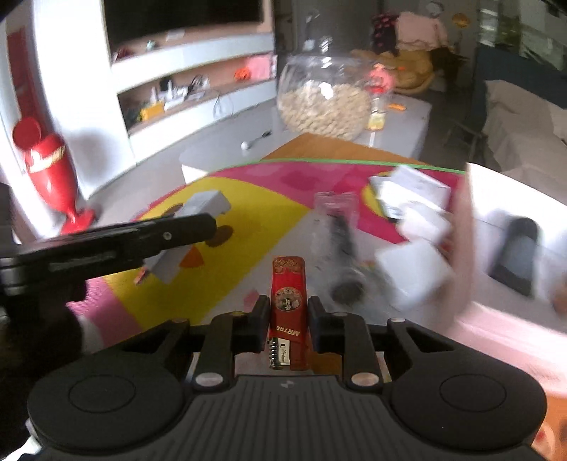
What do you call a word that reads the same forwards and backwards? A palindrome
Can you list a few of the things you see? Black gripper, small red object, clear jar, white box
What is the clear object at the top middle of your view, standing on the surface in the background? A clear jar with pale contents
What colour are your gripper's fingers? Black
Is pixel (489, 244) nearer than 10 centimeters to the camera or not? Write 1 for yes and 0 for no. 0
between pixel (242, 231) and pixel (313, 83) which is further from camera I think pixel (313, 83).
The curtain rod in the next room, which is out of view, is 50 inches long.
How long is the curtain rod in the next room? 50 inches
How far are the red lighter at pixel (288, 284) and the point at pixel (269, 209) from each other? Measure in centimeters. Looks like 16.3 centimeters.
is the red lighter at pixel (288, 284) nearer to camera compared to the grey block at pixel (207, 204)
Write 1 for yes and 0 for no. 1
